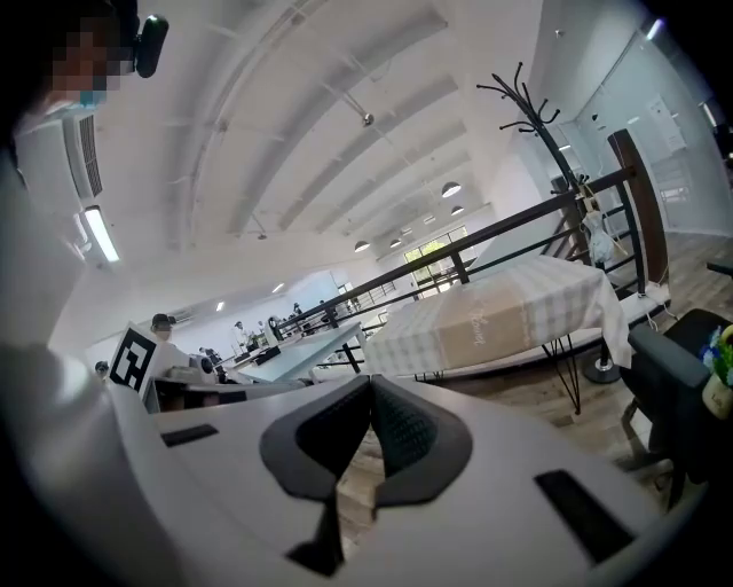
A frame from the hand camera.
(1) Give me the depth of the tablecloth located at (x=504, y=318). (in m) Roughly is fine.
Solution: Around 0.49 m
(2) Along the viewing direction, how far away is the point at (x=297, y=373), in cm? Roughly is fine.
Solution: Around 93 cm
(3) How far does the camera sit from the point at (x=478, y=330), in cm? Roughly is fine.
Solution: Around 55 cm
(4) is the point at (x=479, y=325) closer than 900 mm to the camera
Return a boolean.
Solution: True
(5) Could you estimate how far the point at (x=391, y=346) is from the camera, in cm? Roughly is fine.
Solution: Around 76 cm
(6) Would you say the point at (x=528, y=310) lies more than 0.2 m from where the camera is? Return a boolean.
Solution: True
